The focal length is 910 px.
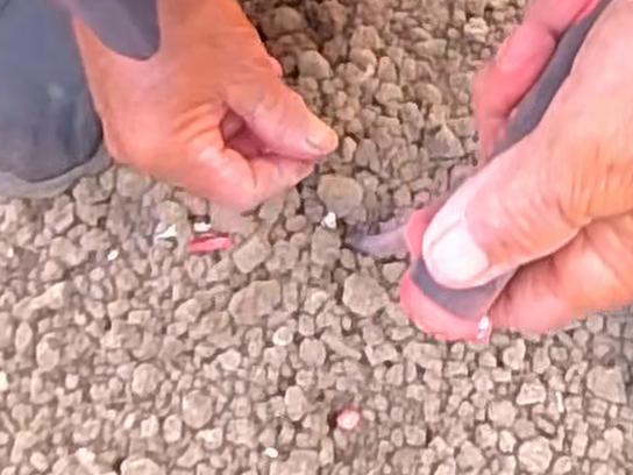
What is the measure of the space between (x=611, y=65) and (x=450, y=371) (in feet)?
0.873

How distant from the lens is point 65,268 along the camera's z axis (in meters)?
0.465

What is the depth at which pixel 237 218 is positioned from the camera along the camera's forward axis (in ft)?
1.504

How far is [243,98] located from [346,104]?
0.093 metres

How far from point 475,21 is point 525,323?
286 millimetres

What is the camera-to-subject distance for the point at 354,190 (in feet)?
1.516

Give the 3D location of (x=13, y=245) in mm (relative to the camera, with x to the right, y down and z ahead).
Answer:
(-148, 4, 472)

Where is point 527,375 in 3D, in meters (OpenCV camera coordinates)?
(0.102, 0.066, 0.430)

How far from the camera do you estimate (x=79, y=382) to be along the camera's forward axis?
1.481 ft

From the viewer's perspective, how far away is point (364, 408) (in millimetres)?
447

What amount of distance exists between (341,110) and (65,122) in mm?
132

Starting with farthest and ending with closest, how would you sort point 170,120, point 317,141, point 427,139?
point 427,139
point 317,141
point 170,120

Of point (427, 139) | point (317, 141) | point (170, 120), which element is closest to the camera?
point (170, 120)

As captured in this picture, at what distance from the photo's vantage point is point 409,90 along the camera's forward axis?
0.480 meters

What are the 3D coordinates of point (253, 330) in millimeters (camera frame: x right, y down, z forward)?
(-30, 45, 448)

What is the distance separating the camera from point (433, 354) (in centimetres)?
43.3

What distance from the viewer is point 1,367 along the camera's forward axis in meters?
0.453

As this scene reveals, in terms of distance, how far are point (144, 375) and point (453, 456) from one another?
5.95 inches

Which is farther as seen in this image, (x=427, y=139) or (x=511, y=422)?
(x=427, y=139)

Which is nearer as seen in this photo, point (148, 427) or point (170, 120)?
point (170, 120)

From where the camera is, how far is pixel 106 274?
46.0cm

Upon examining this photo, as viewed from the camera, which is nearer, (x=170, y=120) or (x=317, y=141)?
(x=170, y=120)

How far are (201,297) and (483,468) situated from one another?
158 mm
